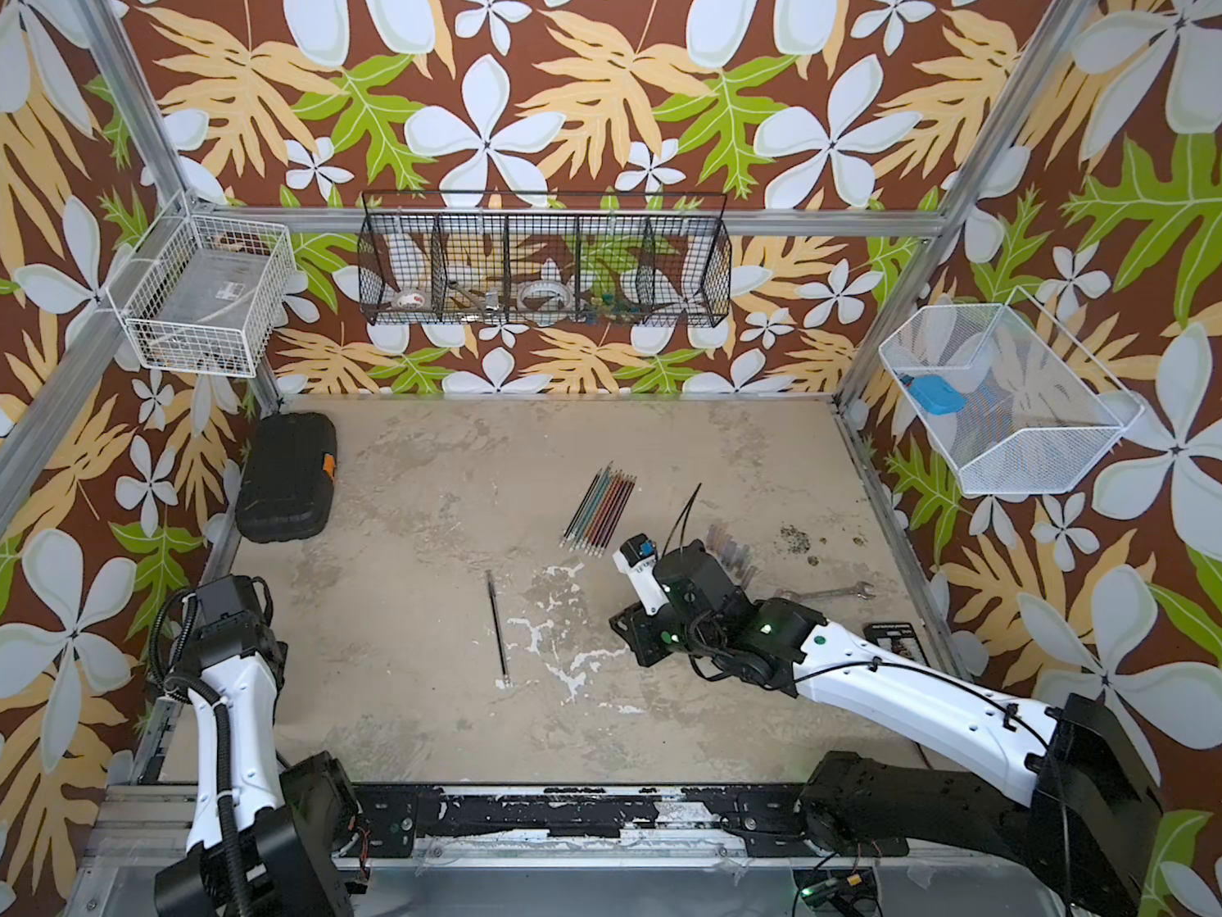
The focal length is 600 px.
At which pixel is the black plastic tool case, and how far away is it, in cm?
(287, 482), 101.9 cm
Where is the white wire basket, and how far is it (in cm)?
(191, 316), 83.0 cm
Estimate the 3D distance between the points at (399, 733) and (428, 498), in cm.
39.9
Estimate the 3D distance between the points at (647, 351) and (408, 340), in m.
0.470
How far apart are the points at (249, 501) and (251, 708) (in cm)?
55.8
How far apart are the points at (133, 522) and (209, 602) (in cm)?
29.2
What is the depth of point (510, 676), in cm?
87.5
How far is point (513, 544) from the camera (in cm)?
101.9
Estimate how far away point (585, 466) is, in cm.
111.9
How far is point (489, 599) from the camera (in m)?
0.950
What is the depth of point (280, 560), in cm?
100.0
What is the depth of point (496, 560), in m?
0.994
